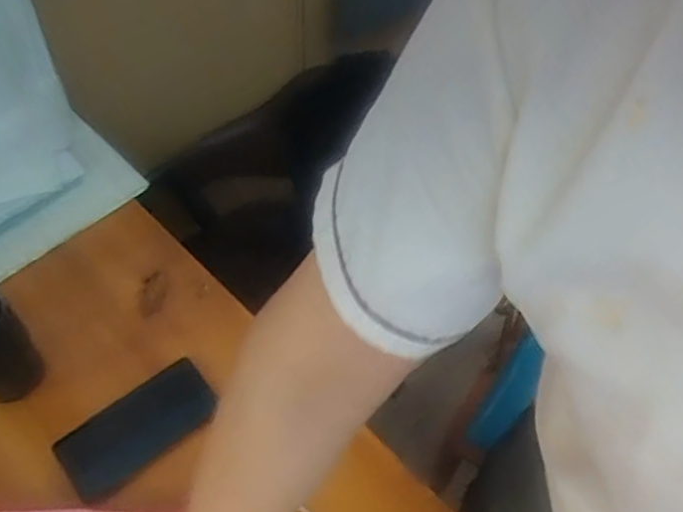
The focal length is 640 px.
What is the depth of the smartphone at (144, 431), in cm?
69.8
